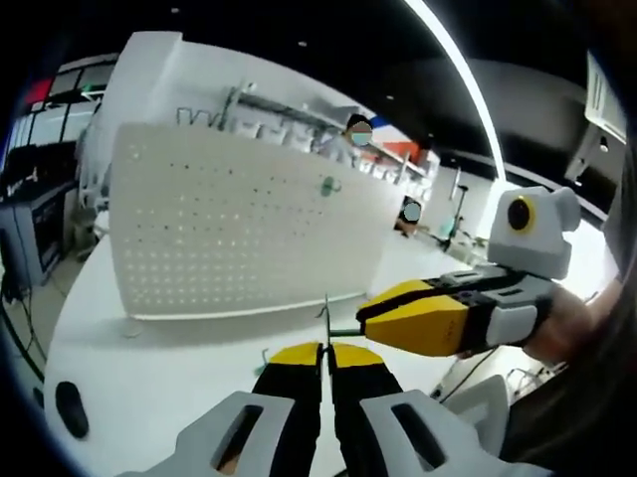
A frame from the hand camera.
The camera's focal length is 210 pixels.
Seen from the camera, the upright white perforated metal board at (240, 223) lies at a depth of 36.2cm.
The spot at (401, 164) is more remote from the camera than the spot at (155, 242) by 319.1cm.
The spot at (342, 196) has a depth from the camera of 47.2cm.
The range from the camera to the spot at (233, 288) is 40.6cm.
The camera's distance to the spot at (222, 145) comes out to 28.7cm.
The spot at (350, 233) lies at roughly 53.9cm from the camera.
